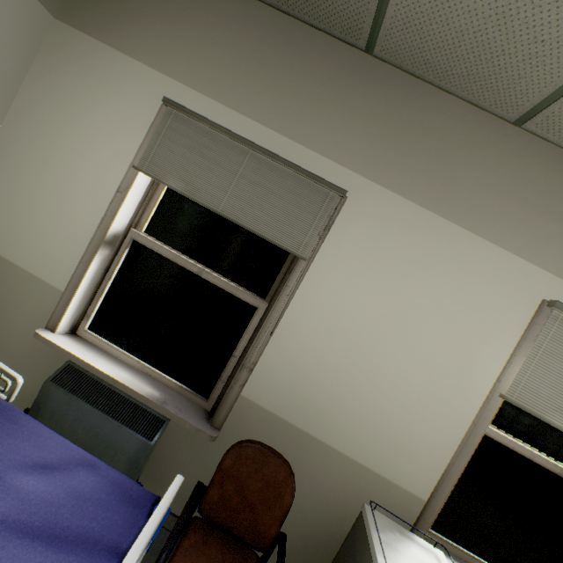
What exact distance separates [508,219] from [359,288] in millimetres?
997

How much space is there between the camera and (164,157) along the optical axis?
1.82m

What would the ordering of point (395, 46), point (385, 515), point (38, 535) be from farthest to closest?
point (385, 515) → point (395, 46) → point (38, 535)

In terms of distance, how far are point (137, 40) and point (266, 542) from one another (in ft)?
10.2

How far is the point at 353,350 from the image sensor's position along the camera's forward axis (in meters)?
1.79

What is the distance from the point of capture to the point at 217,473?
1.50 m

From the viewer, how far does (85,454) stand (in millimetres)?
1346

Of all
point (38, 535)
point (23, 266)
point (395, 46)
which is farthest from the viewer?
point (23, 266)

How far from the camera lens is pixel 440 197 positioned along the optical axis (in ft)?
5.77

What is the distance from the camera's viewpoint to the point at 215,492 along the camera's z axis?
58.6 inches

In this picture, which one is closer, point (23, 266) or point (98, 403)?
point (98, 403)

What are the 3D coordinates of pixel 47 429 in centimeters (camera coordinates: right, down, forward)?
(-113, 71, 135)

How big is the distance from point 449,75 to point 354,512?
2.71 metres

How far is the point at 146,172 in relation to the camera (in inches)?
71.4

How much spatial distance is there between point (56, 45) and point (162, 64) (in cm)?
76

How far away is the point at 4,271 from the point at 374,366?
8.41 ft

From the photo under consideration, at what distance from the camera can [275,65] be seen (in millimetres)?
1825

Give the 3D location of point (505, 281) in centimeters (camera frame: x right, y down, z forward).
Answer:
(138, 0, 173)

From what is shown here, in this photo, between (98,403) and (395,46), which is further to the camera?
(98,403)

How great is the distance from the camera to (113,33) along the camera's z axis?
189 cm

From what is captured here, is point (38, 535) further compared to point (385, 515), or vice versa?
point (385, 515)

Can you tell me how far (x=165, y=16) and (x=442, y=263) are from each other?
242 cm

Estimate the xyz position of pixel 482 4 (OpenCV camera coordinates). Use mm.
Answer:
(890, -1225, 1246)
